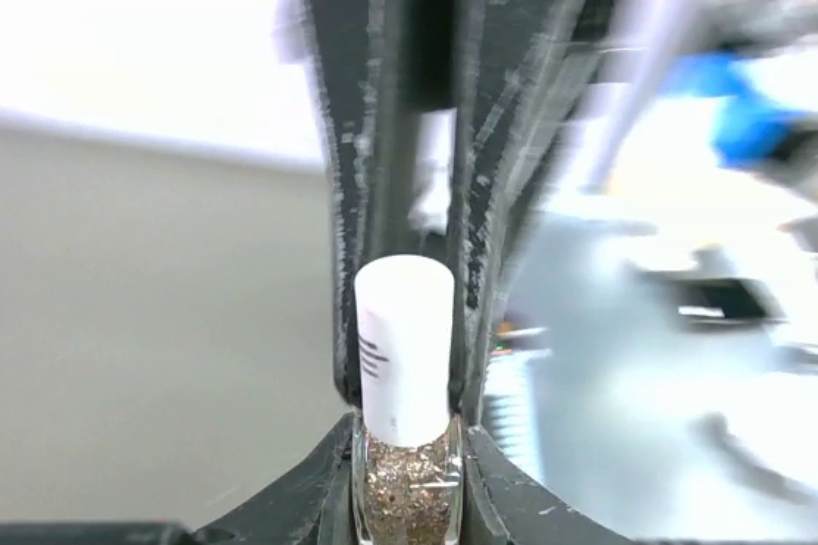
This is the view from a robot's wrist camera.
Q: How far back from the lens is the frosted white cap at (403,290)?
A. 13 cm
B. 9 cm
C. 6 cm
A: B.
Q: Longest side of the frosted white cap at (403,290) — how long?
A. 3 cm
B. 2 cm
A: A.
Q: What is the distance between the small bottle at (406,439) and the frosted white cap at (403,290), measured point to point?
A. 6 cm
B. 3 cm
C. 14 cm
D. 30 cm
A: B.
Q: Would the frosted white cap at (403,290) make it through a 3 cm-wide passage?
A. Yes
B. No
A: A.
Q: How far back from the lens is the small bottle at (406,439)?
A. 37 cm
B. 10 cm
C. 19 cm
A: B.
